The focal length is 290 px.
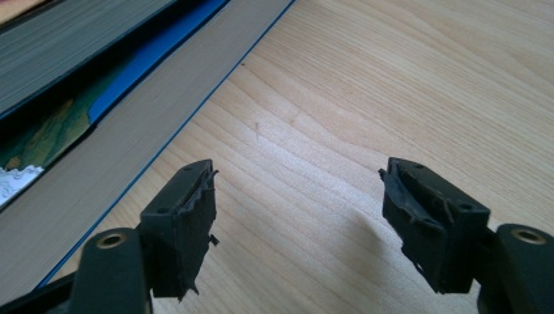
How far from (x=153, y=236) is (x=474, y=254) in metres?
0.073

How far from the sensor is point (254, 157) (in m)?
0.131

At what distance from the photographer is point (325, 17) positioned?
7.21 inches

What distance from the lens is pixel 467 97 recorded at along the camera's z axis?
0.148 m

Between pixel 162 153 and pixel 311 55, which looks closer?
pixel 162 153

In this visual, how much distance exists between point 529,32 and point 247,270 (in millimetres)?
215

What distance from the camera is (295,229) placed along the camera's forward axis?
0.373ft

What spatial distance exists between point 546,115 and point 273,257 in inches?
5.99

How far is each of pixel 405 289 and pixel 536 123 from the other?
0.361 feet

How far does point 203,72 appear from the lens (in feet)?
0.449

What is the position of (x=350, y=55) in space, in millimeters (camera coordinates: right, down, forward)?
(43, -59, 165)

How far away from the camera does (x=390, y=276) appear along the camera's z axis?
0.343 feet

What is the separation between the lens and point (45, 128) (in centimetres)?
9.4

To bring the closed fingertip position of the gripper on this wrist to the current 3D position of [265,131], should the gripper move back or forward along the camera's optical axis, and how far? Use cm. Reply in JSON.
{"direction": "forward", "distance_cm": 2.6}

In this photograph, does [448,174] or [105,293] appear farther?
[448,174]

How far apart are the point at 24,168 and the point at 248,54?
11.9cm

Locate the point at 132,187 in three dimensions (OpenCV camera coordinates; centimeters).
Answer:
(-6.3, 1.3, 12.3)

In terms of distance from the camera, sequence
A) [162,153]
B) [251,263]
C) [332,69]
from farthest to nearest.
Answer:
1. [332,69]
2. [162,153]
3. [251,263]

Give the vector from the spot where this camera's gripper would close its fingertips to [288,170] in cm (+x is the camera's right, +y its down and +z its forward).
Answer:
(-0.4, 0.0, 1.5)

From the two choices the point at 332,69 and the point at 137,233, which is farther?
the point at 332,69

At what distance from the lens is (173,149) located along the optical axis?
0.133 meters

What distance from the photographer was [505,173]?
126mm

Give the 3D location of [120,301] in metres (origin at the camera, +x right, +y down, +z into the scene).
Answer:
(-0.026, 0.024, 0.047)

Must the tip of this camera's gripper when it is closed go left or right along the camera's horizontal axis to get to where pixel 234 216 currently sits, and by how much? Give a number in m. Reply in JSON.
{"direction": "left", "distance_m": 0.026}

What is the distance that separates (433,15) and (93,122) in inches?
7.98

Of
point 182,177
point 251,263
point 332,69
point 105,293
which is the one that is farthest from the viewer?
point 332,69

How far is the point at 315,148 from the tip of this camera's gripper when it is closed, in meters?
0.025
